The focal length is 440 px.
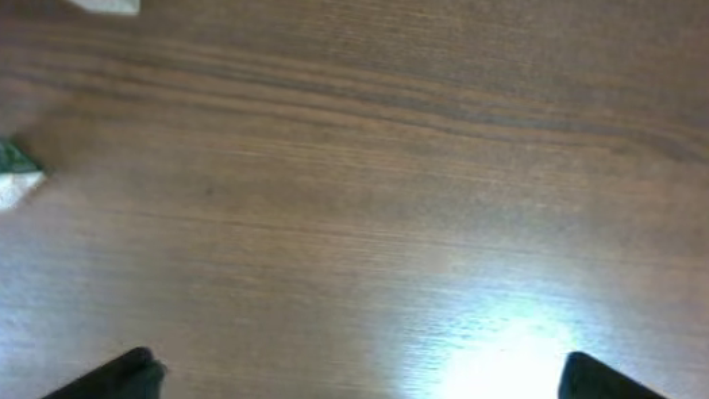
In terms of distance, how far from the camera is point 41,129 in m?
0.26

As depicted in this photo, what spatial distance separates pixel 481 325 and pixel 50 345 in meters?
0.28

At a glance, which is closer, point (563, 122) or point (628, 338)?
point (563, 122)

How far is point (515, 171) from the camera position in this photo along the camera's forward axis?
0.938 feet

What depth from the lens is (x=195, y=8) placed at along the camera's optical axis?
26.2cm

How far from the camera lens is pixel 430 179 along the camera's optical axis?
0.928 ft

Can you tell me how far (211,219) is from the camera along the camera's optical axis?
27.7cm

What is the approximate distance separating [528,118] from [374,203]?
0.11 m

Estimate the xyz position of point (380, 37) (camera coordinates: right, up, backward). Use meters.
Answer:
(0.016, 0.099, -0.271)

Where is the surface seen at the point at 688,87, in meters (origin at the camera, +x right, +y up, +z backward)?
(0.220, 0.074, -0.288)

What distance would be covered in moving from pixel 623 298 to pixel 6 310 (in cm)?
41.0

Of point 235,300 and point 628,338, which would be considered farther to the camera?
point 628,338

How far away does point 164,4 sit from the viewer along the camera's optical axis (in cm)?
26.0

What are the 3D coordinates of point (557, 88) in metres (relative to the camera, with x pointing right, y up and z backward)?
(0.130, 0.071, -0.282)

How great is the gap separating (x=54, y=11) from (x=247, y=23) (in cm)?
11.1

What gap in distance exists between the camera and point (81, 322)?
0.913 feet

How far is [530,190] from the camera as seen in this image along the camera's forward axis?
0.945ft

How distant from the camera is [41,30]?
0.845 ft

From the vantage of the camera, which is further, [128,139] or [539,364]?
[539,364]

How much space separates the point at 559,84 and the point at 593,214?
89 millimetres

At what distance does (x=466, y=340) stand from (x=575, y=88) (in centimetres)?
18.1
